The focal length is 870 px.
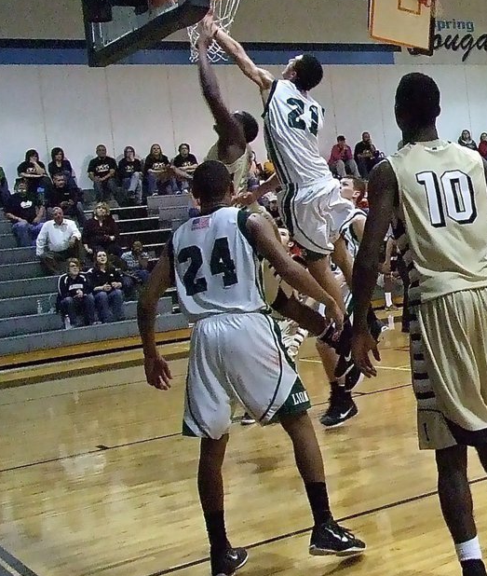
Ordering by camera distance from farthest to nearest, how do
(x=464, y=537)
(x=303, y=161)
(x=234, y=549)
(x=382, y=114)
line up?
(x=382, y=114), (x=303, y=161), (x=234, y=549), (x=464, y=537)

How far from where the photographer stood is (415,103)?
2998mm

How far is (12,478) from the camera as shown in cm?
563

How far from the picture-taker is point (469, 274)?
115 inches

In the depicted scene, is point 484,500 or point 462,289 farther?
point 484,500

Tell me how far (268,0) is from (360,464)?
54.4 feet

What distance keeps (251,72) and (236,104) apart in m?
14.5

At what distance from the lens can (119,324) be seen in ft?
42.8

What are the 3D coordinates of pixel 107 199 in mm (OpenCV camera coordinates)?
(-2533, -1641, 16225)

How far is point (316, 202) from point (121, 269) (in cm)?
865

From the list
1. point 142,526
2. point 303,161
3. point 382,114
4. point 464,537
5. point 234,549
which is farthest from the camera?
point 382,114

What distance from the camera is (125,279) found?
535 inches

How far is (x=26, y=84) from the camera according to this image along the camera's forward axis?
1741cm

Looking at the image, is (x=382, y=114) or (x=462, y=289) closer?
(x=462, y=289)

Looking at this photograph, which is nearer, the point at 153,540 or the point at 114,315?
the point at 153,540

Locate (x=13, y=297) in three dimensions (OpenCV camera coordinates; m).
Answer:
(-3.53, 0.15, 13.42)

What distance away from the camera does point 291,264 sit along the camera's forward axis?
337cm

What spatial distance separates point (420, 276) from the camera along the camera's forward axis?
2931 mm

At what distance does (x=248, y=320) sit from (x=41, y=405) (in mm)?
5551

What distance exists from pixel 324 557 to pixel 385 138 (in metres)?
18.3

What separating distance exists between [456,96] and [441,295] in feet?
67.1

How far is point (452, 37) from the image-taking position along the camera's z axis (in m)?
22.2

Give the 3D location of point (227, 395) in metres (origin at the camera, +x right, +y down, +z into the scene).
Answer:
(-0.06, 0.43, 3.46)
